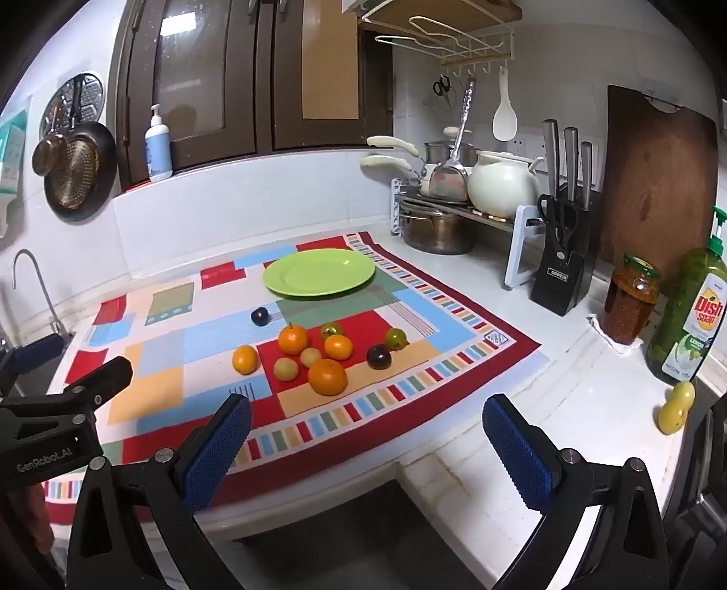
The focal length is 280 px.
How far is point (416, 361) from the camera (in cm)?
34.0
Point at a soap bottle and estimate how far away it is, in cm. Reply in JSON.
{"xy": [157, 134], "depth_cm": 37.9}
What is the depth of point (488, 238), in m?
0.724
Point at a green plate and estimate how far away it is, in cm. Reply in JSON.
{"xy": [311, 273], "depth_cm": 55.6}
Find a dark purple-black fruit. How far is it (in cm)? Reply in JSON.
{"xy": [377, 357], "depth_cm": 31.9}
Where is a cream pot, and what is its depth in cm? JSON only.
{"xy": [503, 181], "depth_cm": 42.9}
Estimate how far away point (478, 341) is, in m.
0.370
